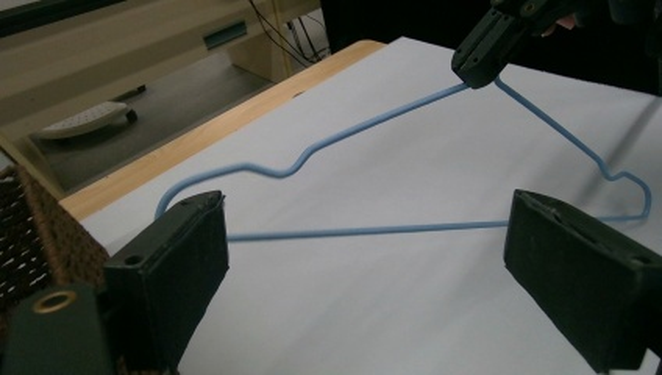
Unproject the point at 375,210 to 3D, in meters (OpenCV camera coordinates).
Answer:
(0.047, 0.024, 0.361)

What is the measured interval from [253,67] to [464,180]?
5.917 feet

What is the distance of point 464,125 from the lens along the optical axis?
44.6cm

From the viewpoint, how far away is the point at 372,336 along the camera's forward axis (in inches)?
10.53

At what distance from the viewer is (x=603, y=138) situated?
39.6 centimetres

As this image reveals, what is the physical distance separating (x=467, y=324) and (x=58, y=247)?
0.295 metres

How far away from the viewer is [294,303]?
295 mm

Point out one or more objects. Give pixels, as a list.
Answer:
- hanger [375, 230]

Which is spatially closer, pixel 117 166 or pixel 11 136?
pixel 11 136

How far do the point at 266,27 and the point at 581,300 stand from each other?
1.723 metres

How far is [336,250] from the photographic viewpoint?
1.078ft

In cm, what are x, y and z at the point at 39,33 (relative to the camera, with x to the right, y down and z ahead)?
(-90.5, -47.7, 104.4)

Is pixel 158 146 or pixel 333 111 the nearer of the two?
pixel 333 111

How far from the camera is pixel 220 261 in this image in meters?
0.093

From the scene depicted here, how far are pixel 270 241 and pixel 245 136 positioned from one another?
196 mm

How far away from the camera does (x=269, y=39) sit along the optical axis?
1.673 meters

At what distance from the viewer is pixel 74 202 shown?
0.449 metres

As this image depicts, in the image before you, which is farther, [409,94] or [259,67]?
[259,67]
